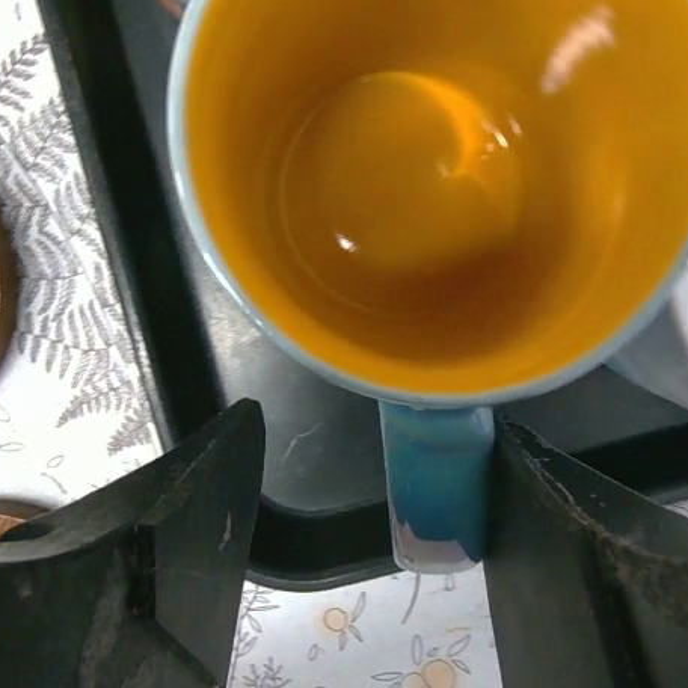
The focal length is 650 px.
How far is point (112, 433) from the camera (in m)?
0.22
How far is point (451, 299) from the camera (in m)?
0.14
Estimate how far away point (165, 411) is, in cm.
19.5
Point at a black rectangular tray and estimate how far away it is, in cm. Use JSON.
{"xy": [673, 454], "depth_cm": 21.3}
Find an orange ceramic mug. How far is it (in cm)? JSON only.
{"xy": [447, 118], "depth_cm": 13.1}
